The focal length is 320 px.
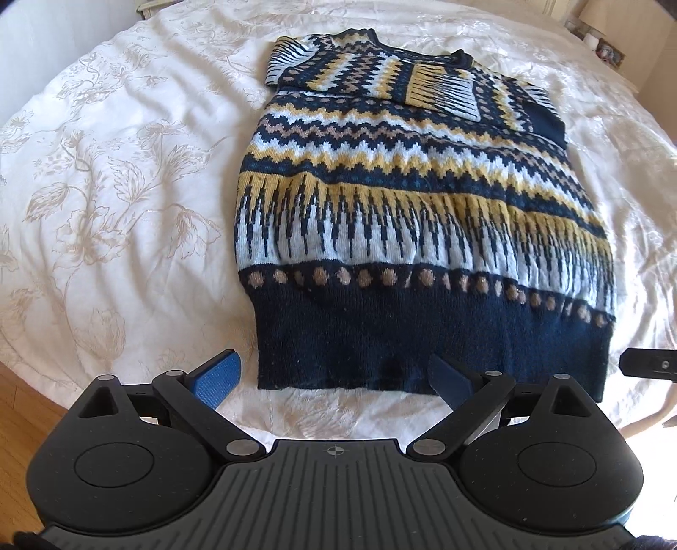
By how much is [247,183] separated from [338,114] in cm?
12.7

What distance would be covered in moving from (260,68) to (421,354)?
14.78 inches

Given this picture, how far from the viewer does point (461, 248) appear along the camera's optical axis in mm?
221

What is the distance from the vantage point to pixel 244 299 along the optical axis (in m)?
0.215

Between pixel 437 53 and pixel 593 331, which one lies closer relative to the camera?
pixel 593 331

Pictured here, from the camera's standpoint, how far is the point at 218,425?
0.068 m

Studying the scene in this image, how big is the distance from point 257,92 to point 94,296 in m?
0.265

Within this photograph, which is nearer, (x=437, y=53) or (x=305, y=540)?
(x=305, y=540)

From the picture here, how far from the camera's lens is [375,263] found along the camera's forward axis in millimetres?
212

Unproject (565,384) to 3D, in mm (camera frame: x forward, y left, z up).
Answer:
(75, -72, -32)

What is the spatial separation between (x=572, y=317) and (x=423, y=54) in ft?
1.427

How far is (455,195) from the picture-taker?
0.819 ft

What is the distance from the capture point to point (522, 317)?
20.8cm

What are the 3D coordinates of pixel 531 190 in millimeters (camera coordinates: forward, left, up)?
(252, -191, 88)

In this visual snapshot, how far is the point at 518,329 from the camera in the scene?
0.672 ft

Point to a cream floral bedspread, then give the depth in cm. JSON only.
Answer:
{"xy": [105, 190], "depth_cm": 21.4}

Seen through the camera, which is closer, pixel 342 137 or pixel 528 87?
pixel 342 137

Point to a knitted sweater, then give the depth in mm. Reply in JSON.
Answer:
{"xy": [402, 203], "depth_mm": 240}

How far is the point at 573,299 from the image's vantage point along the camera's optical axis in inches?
8.43
